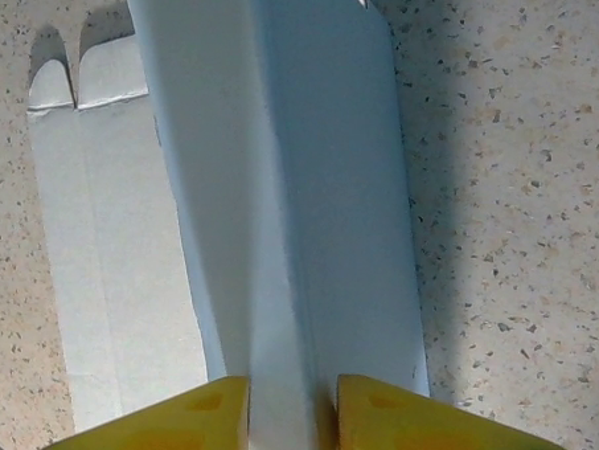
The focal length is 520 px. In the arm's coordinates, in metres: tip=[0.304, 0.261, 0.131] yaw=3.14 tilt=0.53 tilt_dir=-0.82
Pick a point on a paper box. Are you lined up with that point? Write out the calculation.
Paper box: at (273, 151)
Spot straight below the gripper: (295, 401)
Offset right in the image ≈ -0.001 m
Offset up in the image ≈ 0.044 m
Image right, in the arm's axes = (cos(yaw), sin(yaw)) = (cos(3.14), sin(3.14)) = (-1.000, 0.002)
Image up, in the arm's axes = (-sin(yaw), cos(yaw)) = (-0.002, -1.000)
Move = offset right · image right + offset up · image up = -0.001 · (-1.000, 0.002) + 0.044 · (-0.002, -1.000) = (0.001, -0.044) m
New position = tip + move = (0.304, 0.261) + (0.001, -0.044) = (0.305, 0.217) m
Length of the move = √(0.001² + (-0.044)²) = 0.044 m
Lined up (within 0.02 m)? 0.044 ≥ 0.02, so no
